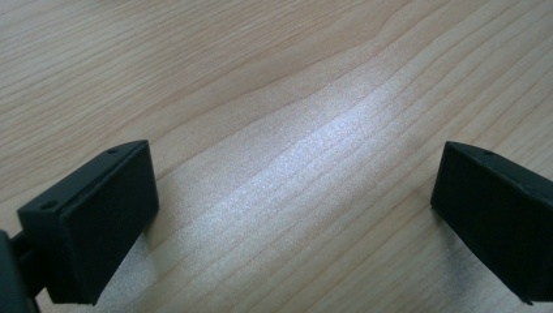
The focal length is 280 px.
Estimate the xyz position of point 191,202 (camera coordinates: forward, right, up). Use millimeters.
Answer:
(96, -29, -16)

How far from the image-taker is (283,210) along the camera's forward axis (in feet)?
0.31

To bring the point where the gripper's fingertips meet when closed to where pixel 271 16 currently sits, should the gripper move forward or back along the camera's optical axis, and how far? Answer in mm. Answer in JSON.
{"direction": "forward", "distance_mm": 22}

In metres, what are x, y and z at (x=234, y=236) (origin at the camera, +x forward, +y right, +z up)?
(0.092, -0.014, -0.026)

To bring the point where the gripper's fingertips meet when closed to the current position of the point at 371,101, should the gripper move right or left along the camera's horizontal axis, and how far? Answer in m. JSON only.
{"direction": "right", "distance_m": 0.033}

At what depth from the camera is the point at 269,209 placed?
0.10m

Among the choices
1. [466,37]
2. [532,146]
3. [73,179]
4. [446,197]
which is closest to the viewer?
[73,179]

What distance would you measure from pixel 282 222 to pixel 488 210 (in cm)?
5.6

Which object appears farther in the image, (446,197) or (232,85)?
(232,85)

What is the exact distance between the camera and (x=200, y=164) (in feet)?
0.33

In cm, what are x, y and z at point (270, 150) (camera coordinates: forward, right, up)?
(10.4, -0.2, 0.2)

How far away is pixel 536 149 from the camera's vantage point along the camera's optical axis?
0.11 metres

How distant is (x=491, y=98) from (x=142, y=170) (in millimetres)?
132

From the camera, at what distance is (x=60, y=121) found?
0.11 m

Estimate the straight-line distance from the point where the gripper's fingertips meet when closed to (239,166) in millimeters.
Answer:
21

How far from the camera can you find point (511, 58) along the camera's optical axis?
123mm

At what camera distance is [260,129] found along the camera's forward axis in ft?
0.35

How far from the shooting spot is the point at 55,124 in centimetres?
10.7

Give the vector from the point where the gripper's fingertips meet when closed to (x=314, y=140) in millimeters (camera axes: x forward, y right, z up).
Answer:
(-2, 10, 1)

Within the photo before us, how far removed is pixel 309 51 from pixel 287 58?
10 mm

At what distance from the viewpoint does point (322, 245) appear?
0.09 metres

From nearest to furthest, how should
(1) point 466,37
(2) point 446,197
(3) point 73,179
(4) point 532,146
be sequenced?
(3) point 73,179, (2) point 446,197, (4) point 532,146, (1) point 466,37

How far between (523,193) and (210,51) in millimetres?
115

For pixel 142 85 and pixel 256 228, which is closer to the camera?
pixel 256 228

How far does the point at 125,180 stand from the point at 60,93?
72mm

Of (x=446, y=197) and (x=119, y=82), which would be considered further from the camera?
(x=119, y=82)

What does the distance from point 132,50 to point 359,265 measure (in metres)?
0.12
